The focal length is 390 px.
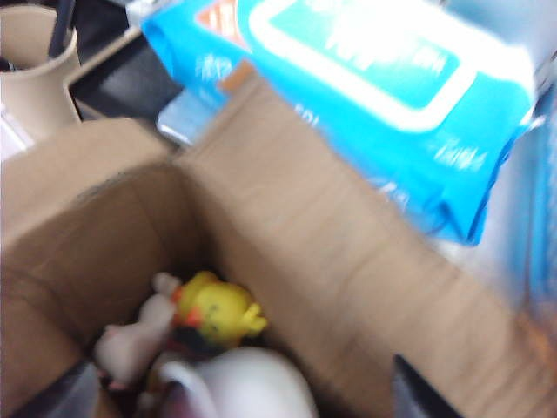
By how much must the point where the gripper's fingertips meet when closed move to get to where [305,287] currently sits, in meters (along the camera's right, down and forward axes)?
(0.018, -0.004, 0.068)

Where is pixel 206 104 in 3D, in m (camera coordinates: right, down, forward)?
(-0.043, -0.058, 0.220)

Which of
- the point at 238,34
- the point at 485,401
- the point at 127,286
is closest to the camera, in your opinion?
the point at 485,401

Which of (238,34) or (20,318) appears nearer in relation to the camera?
(20,318)

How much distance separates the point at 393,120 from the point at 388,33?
6.3 centimetres

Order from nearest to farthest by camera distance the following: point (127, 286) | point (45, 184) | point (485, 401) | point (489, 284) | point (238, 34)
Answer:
point (485, 401)
point (489, 284)
point (45, 184)
point (238, 34)
point (127, 286)

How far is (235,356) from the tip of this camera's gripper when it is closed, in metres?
0.122

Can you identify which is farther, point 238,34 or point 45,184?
point 238,34

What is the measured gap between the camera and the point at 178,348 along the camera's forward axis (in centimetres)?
24.2

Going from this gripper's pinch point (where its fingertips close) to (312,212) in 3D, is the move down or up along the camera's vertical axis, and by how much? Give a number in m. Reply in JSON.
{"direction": "up", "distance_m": 0.035}

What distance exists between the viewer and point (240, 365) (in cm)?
20.2

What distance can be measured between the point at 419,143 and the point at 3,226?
18.9 cm

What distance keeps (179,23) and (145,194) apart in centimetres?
9.6

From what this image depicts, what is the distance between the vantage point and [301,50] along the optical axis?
0.210m

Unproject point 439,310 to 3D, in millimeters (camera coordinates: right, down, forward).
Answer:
(60, 39, 153)

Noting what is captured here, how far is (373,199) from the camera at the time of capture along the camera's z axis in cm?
17.7

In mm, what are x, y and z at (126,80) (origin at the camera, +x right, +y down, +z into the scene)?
(-100, -81, 253)

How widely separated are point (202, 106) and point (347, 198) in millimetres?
102

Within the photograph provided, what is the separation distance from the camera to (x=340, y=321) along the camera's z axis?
15.5cm

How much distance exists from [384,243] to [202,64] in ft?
0.431

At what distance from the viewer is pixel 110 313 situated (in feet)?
0.800

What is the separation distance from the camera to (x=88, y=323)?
0.228 m

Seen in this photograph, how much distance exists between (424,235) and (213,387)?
12.2 centimetres

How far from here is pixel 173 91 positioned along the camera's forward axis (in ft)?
0.816

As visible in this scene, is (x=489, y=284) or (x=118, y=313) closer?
(x=489, y=284)

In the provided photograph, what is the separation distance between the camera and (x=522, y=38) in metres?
0.241

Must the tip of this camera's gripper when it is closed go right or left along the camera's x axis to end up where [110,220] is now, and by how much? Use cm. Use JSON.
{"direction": "left", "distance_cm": 7.5}
